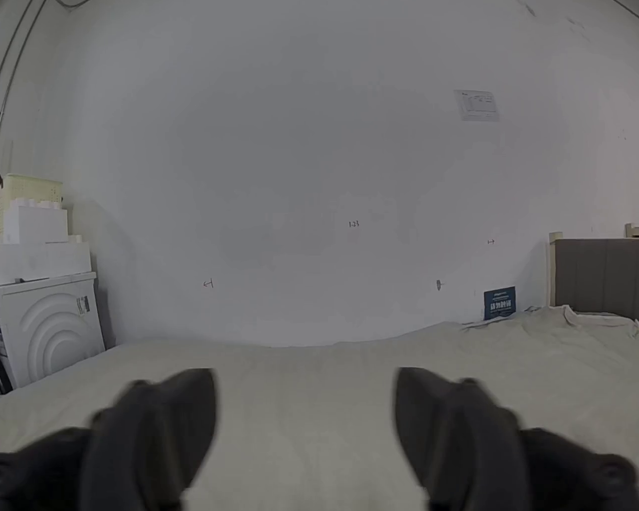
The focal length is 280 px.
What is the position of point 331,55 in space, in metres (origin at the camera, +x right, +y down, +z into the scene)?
(0.068, -0.928, 1.098)

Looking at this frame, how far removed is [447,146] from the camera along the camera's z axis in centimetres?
110.2

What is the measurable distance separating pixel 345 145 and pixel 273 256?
0.552 metres

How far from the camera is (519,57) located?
1.045 meters

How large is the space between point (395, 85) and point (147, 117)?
122.0 centimetres

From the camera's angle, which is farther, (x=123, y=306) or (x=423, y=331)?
(x=123, y=306)

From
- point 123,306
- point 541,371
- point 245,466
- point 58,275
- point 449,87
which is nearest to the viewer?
point 245,466

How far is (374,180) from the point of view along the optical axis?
112.1cm

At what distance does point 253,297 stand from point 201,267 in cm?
26.9

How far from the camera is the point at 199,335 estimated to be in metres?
1.180

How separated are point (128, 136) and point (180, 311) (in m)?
0.944

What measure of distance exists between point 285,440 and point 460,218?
3.469 feet

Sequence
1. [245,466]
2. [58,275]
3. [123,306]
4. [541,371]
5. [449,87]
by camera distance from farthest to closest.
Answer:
[123,306] → [449,87] → [58,275] → [541,371] → [245,466]

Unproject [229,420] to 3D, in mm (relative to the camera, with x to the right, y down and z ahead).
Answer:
(-200, 379, 555)

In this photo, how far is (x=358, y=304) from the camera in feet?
3.746

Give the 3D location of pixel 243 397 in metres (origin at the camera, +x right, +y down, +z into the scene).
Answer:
(-0.194, 0.373, 0.663)

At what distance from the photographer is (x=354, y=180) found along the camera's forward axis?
1124 millimetres

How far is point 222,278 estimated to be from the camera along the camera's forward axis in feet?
3.821

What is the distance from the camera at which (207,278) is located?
116.9 cm

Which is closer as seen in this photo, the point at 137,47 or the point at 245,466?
the point at 245,466

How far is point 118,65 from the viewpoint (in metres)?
1.135

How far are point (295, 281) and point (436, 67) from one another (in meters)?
1.202
